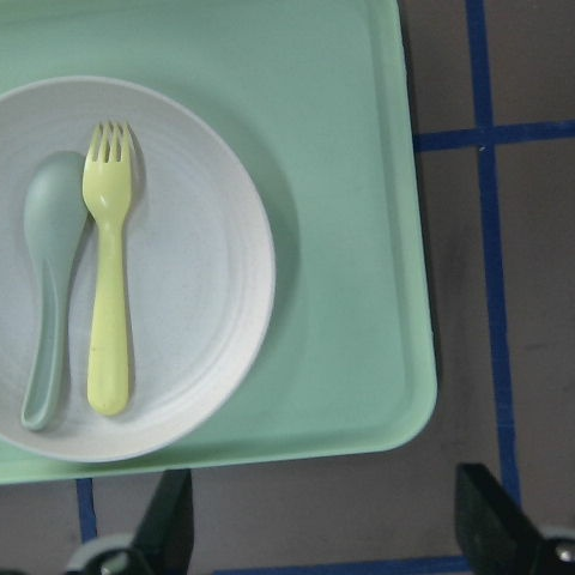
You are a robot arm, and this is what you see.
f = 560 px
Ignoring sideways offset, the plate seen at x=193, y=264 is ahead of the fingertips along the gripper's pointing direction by 155 mm.
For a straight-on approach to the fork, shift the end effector 106 mm left and 30 mm up.
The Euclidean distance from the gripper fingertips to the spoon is 207 mm.
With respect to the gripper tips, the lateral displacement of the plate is 62 mm left.
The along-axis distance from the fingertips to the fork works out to 150 mm.
